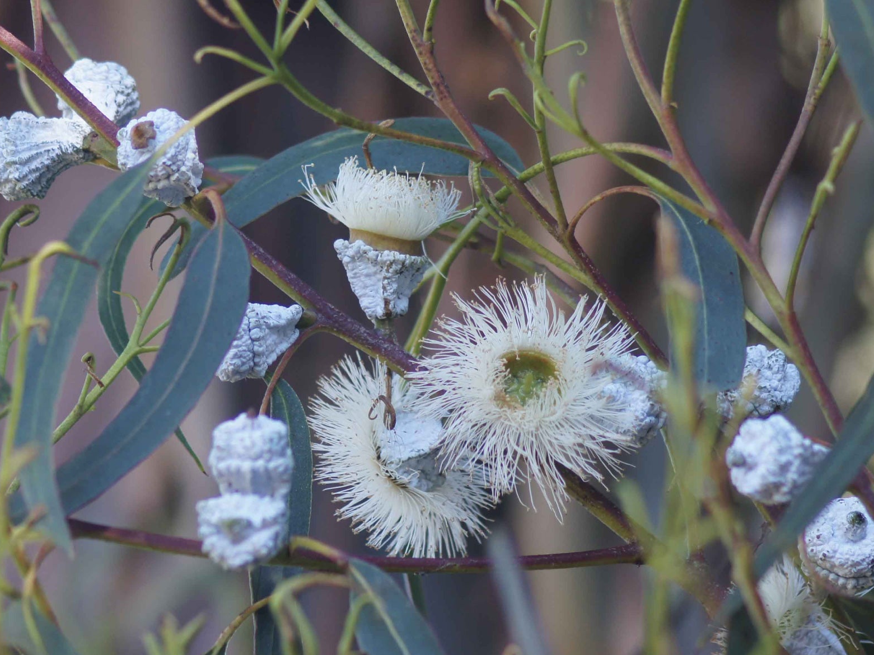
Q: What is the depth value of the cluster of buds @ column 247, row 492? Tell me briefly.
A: The camera is 18.1cm from the cluster of buds @ column 247, row 492.
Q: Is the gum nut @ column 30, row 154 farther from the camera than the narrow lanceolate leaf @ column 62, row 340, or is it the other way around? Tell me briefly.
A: The gum nut is the more distant one.
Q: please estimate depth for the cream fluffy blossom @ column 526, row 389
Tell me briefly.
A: It's about 24.8cm away.
